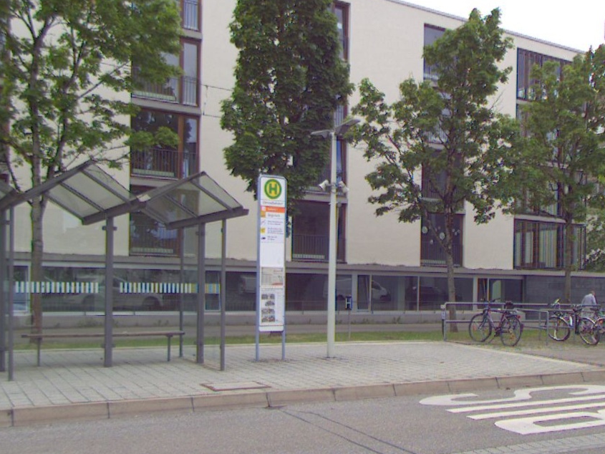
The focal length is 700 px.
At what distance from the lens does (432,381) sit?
33.5 ft

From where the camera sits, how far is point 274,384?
9090mm

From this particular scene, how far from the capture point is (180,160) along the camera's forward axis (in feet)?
94.1

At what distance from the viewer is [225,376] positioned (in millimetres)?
9895

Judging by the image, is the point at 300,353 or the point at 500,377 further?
the point at 300,353

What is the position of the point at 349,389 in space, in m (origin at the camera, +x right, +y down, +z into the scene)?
(0.65, 2.15, 9.52)

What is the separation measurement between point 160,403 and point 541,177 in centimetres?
2451

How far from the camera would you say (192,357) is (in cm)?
1157

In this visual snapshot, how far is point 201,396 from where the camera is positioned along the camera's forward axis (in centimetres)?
856

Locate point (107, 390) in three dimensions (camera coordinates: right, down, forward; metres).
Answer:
(-2.33, 1.89, 8.47)

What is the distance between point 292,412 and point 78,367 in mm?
3613

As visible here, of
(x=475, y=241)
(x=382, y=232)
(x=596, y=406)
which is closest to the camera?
(x=596, y=406)

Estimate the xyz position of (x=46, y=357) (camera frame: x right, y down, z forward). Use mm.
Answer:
(-4008, 1985, 11191)

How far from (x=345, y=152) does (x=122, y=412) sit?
22916 millimetres

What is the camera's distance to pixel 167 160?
29.3m

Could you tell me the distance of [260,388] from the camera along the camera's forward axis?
8998 mm

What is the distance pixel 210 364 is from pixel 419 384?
10.8 ft

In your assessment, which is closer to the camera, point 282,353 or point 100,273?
point 100,273

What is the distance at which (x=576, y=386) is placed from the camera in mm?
10586

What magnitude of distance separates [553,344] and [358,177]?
15.9 metres

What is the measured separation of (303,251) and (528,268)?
37.6 feet

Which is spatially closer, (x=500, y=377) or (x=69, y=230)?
(x=500, y=377)

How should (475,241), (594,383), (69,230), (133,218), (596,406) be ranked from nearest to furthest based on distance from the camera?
(596,406) < (594,383) < (69,230) < (133,218) < (475,241)
